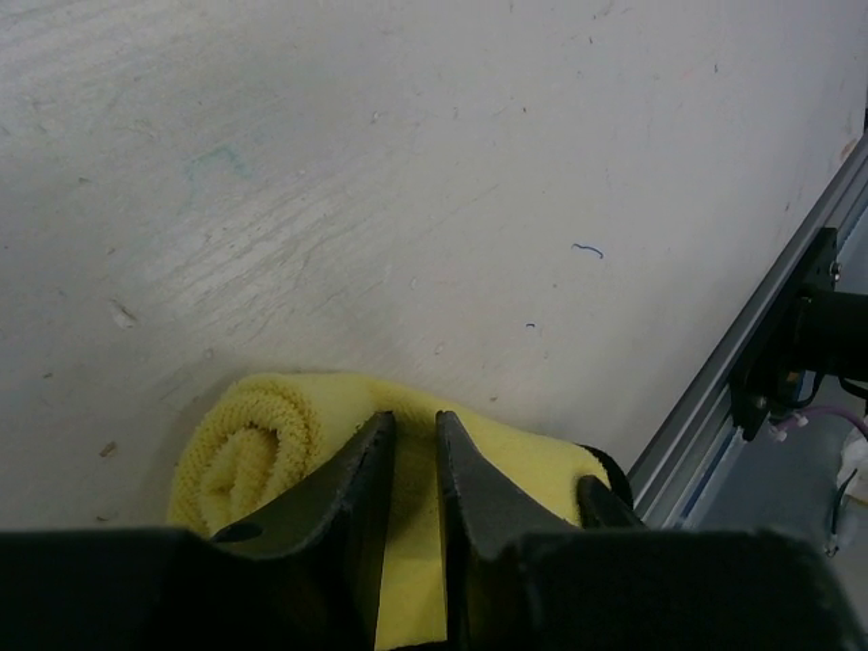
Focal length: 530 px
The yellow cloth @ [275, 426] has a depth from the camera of 0.118 meters.
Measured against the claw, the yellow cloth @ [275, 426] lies left.
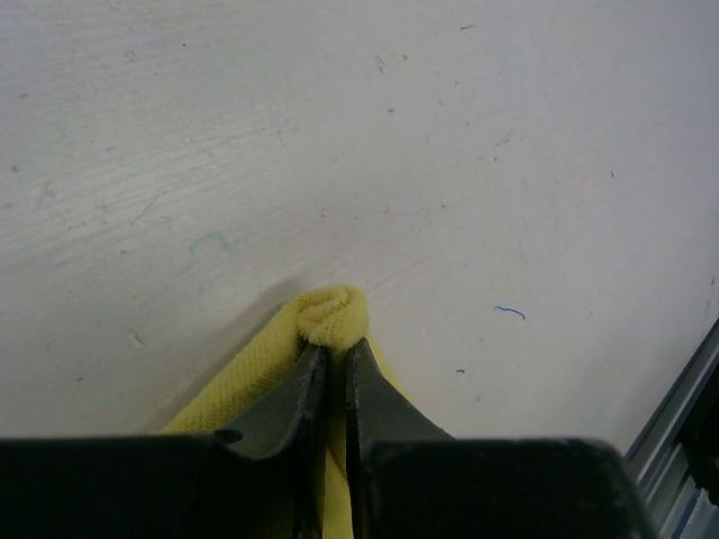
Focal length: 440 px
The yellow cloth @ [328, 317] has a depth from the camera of 0.144 meters.
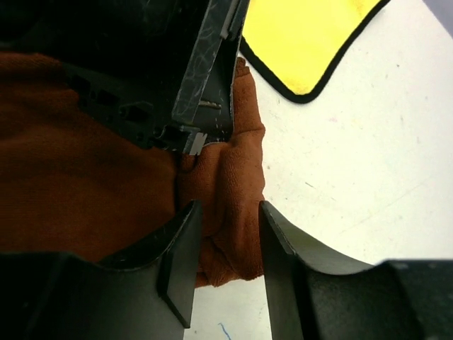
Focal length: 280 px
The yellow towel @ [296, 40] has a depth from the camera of 0.282 meters.
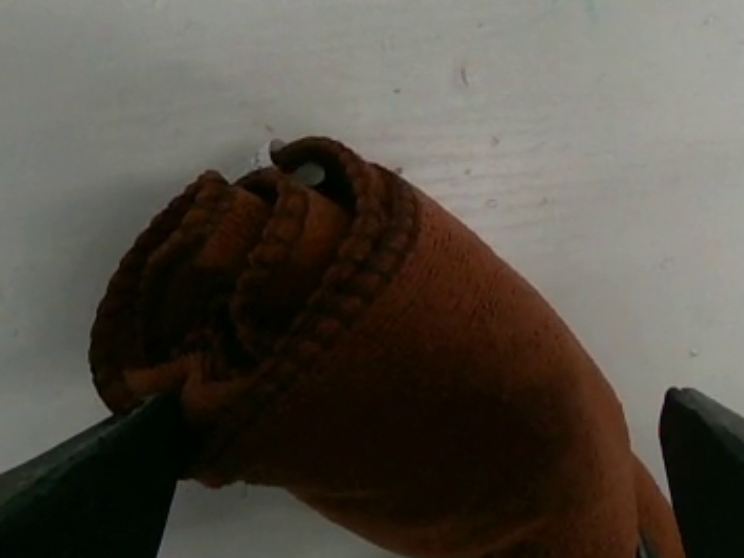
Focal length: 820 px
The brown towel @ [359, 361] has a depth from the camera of 0.134 meters.
